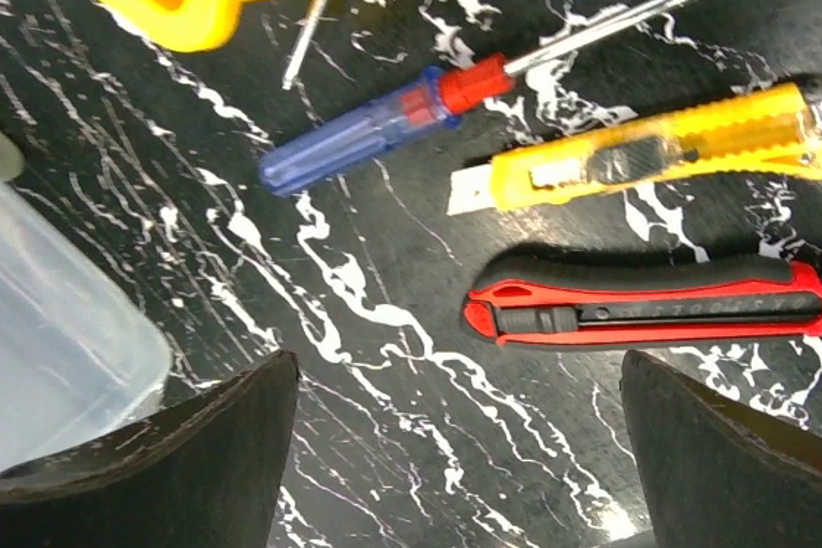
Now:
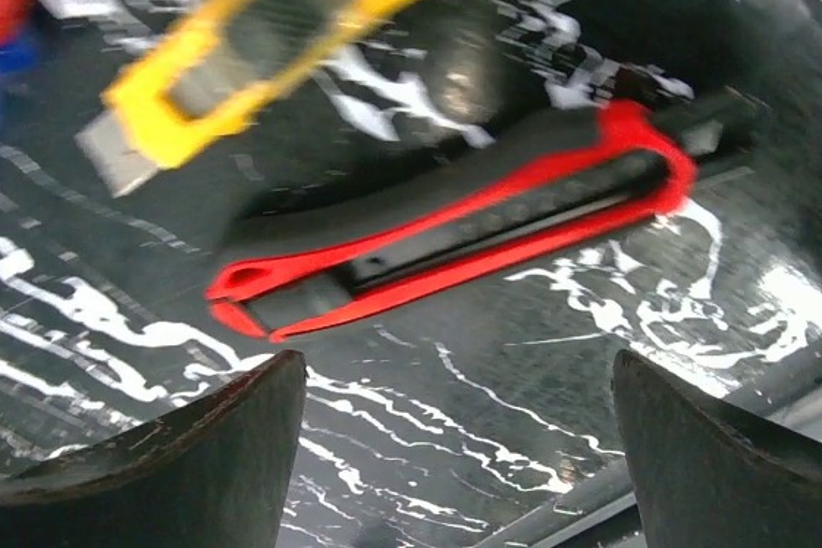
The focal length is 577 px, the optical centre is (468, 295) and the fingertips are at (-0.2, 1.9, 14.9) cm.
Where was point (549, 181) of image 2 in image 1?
[748, 295]
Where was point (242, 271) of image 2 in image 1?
[513, 287]
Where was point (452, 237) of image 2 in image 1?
[664, 310]
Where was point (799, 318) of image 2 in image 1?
out of view
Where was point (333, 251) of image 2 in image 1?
[585, 295]
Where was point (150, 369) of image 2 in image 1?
[353, 338]
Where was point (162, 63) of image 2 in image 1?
[540, 153]
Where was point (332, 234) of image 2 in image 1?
[590, 284]
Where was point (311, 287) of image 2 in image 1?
[555, 313]
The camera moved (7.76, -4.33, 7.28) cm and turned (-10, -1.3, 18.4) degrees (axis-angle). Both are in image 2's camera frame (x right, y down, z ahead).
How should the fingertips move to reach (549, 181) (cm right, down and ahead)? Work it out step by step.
Same point in image 1: (748, 295)
Lens distortion: small
With the camera's turn undone = (748, 295) rotated by (10, 1.3, -18.4) degrees = (741, 99)
Shift in x = 741 - 549 = 192 px
Pixels from centre = 741 - 468 = 273 px
Depth = (focal length × move right - pixels from centre × move ahead) / shift = (577 × 7.76 - 273 × 7.28) / 192 = (4477.52 - 1987.44) / 192 = 2490.08 / 192 = 13.0 cm
Right of the camera = (x - centre x) × depth / focal length = (549 - 468) × 13.0 / 577 = 1.8 cm
Down from the camera = (y - centre y) × depth / focal length = (181 - 295) × 13.0 / 577 = -2.6 cm
From the fingertips = (right, down, depth) - fingertips = (1.8, -2.6, 13.0) - (-0.2, 1.9, 14.9) = (2.0, -4.5, -1.9) cm
Between the fingers? no
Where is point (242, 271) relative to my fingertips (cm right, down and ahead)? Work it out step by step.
Same point in image 1: (513, 287)
Lens distortion: small
With the camera's turn undone = (513, 287) rotated by (10, 1.3, -18.4) degrees = (506, 170)
Shift in x = 506 - 242 = 264 px
Pixels from centre = 506 - 468 = 38 px
Depth = (focal length × move right - pixels from centre × move ahead) / shift = (577 × 7.76 - 38 × 7.28) / 264 = (4477.52 - 276.64) / 264 = 4200.88 / 264 = 15.9 cm
Right of the camera = (x - centre x) × depth / focal length = (242 - 468) × 15.9 / 577 = -6.2 cm
Down from the camera = (y - centre y) × depth / focal length = (271 - 295) × 15.9 / 577 = -0.7 cm
From the fingertips = (right, down, depth) - fingertips = (-6.2, -0.7, 15.9) - (-0.2, 1.9, 14.9) = (-6.0, -2.6, 1.0) cm
Between the fingers? no
